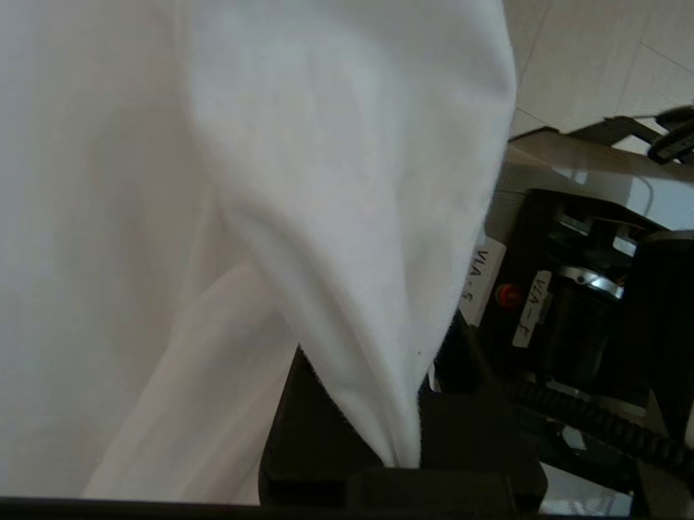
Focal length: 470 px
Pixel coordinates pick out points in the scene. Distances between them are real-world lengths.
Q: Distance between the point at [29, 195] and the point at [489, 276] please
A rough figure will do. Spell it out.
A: Forty-seven centimetres.
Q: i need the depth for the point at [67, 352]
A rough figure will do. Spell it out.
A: Eighteen centimetres.
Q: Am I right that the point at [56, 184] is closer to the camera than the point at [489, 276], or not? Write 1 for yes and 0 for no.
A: 1
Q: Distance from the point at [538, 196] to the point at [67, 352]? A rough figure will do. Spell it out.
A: Fifty centimetres.
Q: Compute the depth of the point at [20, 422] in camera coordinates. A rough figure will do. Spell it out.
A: Eighteen centimetres.
